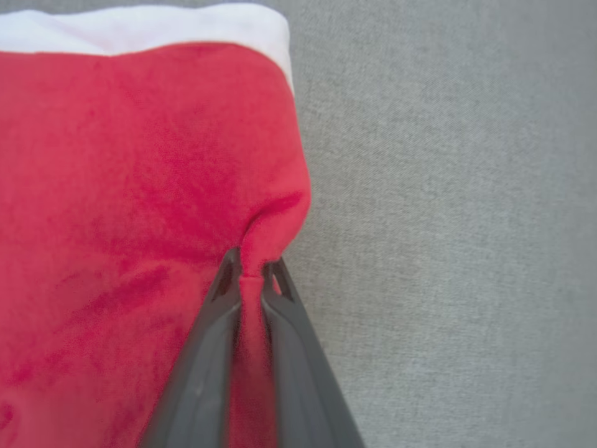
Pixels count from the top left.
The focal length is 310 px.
Tell me the distance between the camera and the surface at (448, 211). (in mm) Digits only. 170
What's the depth of the surface at (337, 359) in this frame? (in mm) Digits only. 146
Length of the straight line joining the surface at (337, 359) and the surface at (527, 151)? (in mm) Digits only. 164
does the camera sit more than 400 millimeters from the surface at (431, 261) No
